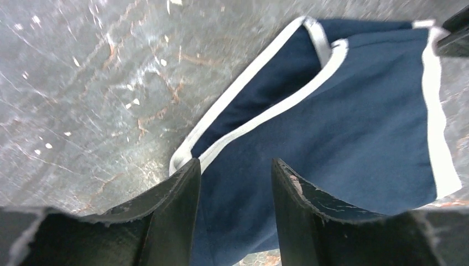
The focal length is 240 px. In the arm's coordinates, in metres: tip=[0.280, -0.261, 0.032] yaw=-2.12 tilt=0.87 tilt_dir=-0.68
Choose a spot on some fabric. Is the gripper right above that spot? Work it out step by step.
Fabric: pixel (329, 106)
Going straight down, the gripper lands at: (231, 159)
Gap right in the picture ≈ 0.071 m
Gap up in the picture ≈ 0.037 m
Picture right, in the arm's axes = (cos(yaw), sin(yaw)) = (cos(-2.12), sin(-2.12)) = (-0.522, -0.853)
Picture up, in the arm's axes = (-sin(yaw), cos(yaw)) = (0.853, -0.522)
Move = gap right · picture right + gap up · picture up = 0.071 · (-0.522, -0.853) + 0.037 · (0.853, -0.522) = (-0.006, -0.080) m
Goal = tip + move = (0.280, -0.261) + (-0.006, -0.080) = (0.274, -0.341) m
Distance to move = √((-0.006)² + (-0.080)²) = 0.080 m
Lined up (within 0.02 m)? 0.080 ≥ 0.02, so no
